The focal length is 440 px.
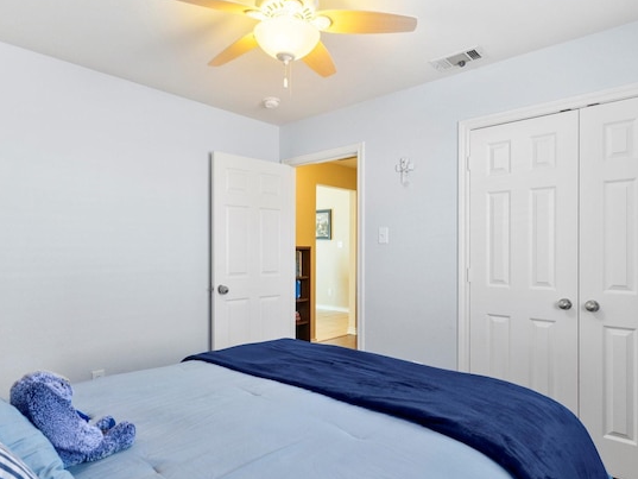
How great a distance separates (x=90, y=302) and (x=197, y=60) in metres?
1.70

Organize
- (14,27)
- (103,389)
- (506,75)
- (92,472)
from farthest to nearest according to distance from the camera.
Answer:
(506,75), (14,27), (103,389), (92,472)

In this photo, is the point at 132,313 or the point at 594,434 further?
the point at 132,313

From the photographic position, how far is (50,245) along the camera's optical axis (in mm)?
2612

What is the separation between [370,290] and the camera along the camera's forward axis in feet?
11.1

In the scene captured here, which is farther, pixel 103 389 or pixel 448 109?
pixel 448 109

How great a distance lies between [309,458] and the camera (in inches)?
42.2

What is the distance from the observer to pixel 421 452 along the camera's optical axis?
1.10m

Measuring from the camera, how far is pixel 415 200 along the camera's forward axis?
125 inches

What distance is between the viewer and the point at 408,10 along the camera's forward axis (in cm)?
217

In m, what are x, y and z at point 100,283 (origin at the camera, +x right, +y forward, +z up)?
(-1.46, 2.83, -0.29)

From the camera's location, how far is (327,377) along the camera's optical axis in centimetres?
173

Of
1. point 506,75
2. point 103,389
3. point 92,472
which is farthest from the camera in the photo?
point 506,75

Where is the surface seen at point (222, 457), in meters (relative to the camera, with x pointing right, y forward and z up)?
(-0.24, 1.07, -0.55)

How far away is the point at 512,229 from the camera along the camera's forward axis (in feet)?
8.98

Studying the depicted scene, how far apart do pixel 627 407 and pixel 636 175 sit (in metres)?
1.21

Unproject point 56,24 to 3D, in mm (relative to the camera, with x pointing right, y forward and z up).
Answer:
(-1380, 2263, 1127)

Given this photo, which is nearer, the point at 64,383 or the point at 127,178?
the point at 64,383

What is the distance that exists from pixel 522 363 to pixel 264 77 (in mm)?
2468

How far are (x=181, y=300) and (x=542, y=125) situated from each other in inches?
106

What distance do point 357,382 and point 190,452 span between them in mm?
740

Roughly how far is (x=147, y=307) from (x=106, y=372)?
1.66 feet

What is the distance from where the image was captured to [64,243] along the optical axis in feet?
8.77
